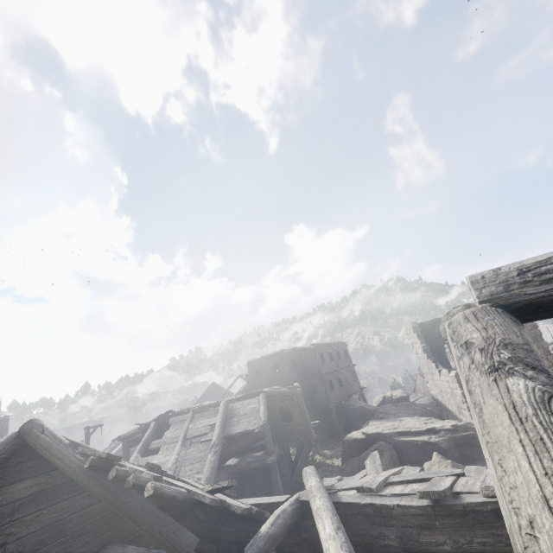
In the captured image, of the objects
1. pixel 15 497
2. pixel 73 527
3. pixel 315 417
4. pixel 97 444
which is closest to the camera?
pixel 15 497

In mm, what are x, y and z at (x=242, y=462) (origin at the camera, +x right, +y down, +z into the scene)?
(-1779, 9707, 14414)

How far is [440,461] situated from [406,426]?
3.28 m

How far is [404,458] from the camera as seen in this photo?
16.3 m

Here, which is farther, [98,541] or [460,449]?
[460,449]

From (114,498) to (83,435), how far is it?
88.1m

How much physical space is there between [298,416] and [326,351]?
13498 millimetres

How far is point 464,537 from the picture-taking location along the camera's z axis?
495 centimetres

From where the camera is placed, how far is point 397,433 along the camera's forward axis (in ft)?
55.4

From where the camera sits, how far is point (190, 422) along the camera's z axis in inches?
643

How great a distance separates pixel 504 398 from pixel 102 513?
31.9 feet

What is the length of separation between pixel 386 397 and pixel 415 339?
14.9 m

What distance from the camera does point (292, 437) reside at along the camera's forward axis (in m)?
16.7

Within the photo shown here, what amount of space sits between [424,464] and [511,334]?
670 inches

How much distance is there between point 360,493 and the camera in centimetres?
631

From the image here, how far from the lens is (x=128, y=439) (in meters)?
17.6

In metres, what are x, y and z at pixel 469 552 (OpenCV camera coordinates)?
(3.42, 4.89, 4.90)

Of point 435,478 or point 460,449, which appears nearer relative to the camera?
point 435,478

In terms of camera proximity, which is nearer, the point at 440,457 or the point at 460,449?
the point at 440,457

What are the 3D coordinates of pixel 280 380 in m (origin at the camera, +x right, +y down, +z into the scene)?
(0.37, 10.00, 26.56)

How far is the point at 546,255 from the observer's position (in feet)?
6.33

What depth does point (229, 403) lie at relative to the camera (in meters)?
17.8

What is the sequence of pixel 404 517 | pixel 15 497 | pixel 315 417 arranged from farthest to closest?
pixel 315 417, pixel 15 497, pixel 404 517
